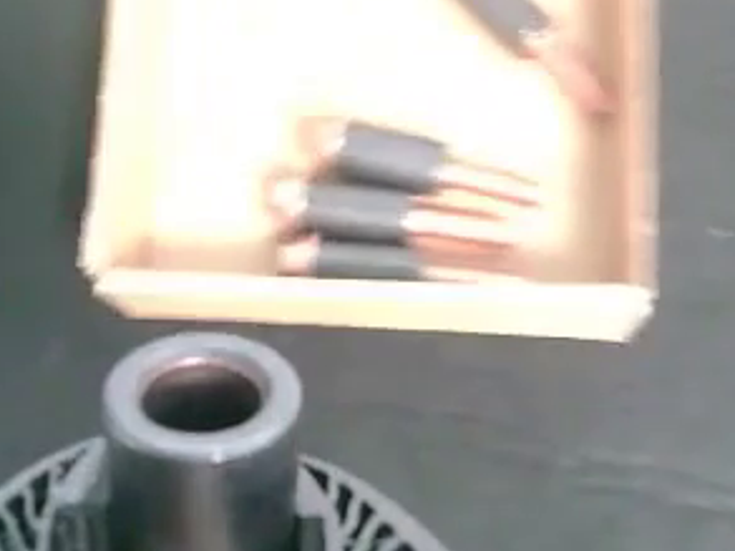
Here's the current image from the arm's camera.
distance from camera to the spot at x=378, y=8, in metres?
approx. 0.384 metres

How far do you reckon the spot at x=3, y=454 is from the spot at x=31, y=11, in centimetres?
approx. 15.9 centimetres

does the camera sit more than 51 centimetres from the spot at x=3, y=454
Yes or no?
no

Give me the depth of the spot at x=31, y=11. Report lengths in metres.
approx. 0.400 metres

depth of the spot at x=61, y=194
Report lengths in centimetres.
approx. 38.4 centimetres

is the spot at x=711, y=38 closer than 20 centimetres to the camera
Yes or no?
no

